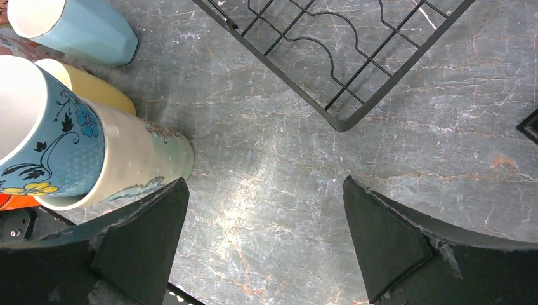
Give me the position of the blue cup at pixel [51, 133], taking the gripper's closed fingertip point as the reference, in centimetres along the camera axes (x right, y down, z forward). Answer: (-12.4, -2.8, 0.8)
